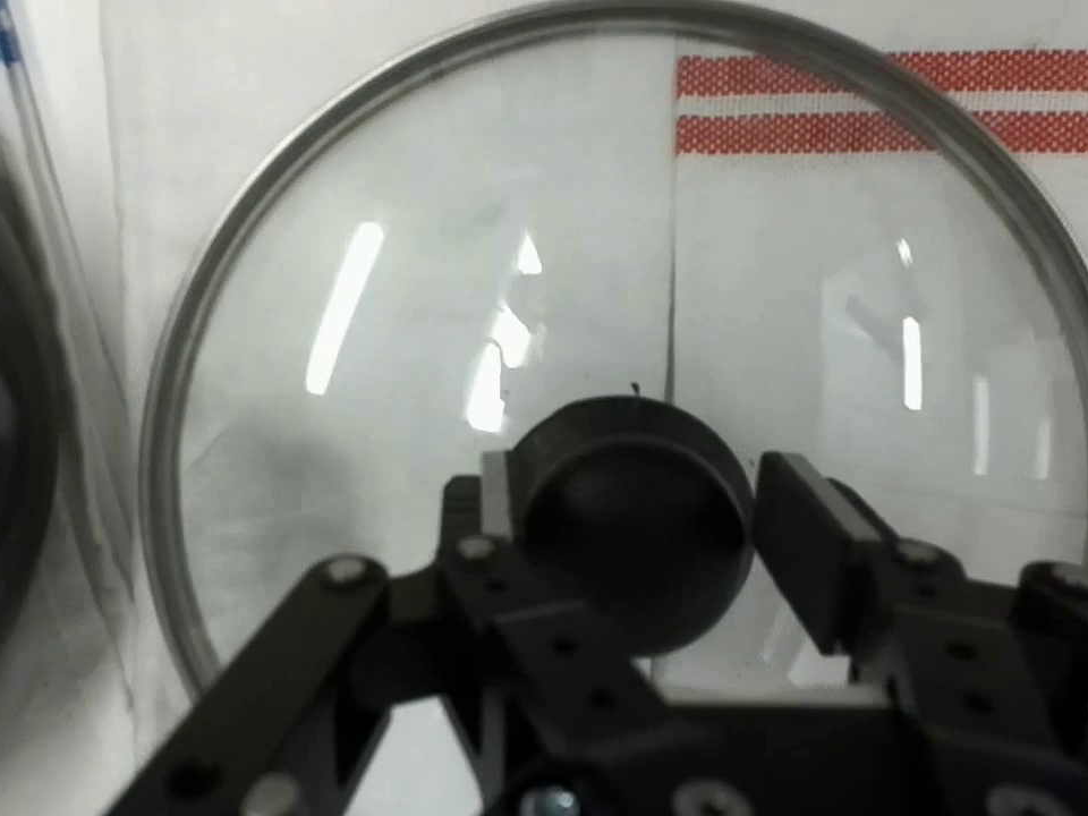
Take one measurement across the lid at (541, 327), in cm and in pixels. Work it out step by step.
True size ≈ 23.0 cm
Edges: (154, 374), (1083, 262)
Apparent size = √((1083 − 154)² + (374 − 262)²) = 936 px
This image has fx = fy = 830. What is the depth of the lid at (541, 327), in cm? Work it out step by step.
Distance from the camera = focal length × true size / apparent size = 830 × 23.0 / 936 = 20.4 cm
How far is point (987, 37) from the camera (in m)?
0.201
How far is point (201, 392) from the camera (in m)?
0.226
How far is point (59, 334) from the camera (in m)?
0.229
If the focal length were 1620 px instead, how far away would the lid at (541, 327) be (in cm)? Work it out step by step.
Distance from the camera = focal length × true size / apparent size = 1620 × 23.0 / 936 = 39.8 cm
